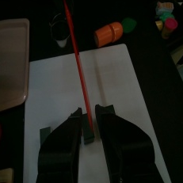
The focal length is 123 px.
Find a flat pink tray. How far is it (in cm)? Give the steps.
Pixel: (3, 65)
Endpoints: (7, 20), (7, 108)
Size in pixels = 108 - 20 = 88 px
Actual size: about 20.4 cm
Depth = focal length * actual size / size in pixels = 123 * 20.4 / 88 = 28.5 cm
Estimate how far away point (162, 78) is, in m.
0.276
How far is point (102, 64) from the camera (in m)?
0.294
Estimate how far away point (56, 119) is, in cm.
25.3
